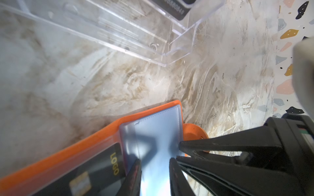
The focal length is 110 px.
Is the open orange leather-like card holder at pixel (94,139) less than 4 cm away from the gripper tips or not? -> No
